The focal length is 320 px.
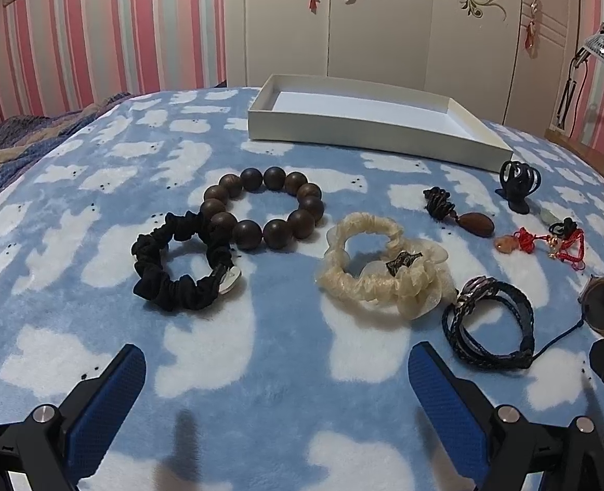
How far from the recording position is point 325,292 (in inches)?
7.23

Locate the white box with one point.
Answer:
[371,120]

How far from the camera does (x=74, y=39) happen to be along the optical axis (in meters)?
1.39

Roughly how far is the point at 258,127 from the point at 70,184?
0.21 meters

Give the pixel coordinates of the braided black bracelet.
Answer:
(491,328)

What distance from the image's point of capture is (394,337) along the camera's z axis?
16.2 centimetres

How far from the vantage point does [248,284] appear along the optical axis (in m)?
0.18

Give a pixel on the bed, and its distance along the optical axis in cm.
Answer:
(223,393), 13.1 cm

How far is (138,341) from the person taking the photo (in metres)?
0.15

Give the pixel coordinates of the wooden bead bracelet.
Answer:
(265, 208)

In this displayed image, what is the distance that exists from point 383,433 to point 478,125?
0.46m

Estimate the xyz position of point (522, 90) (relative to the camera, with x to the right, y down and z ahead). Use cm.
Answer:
(99.1, -68.5, 105.0)

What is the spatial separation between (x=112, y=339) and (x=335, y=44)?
1.24 meters

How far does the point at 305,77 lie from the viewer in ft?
1.66

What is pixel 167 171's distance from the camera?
0.929 feet

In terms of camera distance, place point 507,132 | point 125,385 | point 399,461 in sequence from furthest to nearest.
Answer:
point 507,132 > point 399,461 > point 125,385

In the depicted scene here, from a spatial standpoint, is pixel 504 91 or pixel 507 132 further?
pixel 504 91

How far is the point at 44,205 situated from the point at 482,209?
422 mm

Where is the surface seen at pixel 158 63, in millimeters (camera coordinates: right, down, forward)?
(-842, -1124, 1584)

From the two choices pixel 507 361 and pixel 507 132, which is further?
pixel 507 132

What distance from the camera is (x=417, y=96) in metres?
0.52
